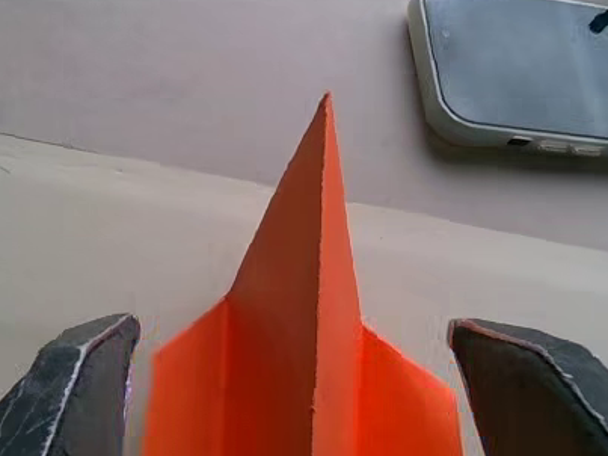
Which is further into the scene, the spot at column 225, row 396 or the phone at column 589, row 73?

It would be the phone at column 589, row 73.

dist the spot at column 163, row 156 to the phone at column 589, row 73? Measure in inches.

It's about 5.9 inches.

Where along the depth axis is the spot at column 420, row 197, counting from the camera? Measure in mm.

It's 178 millimeters away.

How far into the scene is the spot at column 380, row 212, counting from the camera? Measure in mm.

Depth: 170 millimeters.

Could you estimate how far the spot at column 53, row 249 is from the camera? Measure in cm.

About 14.1 centimeters from the camera.

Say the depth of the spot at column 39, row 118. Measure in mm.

That's 167 millimeters.

